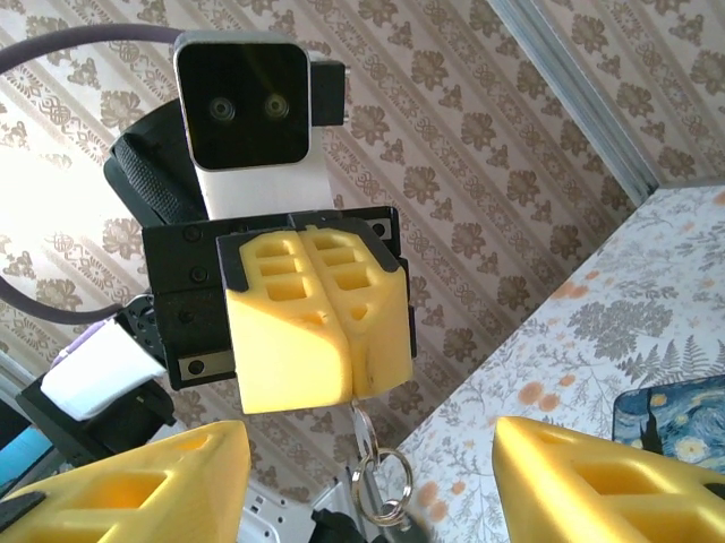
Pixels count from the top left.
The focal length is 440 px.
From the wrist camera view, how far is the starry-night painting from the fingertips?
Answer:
37.7 centimeters
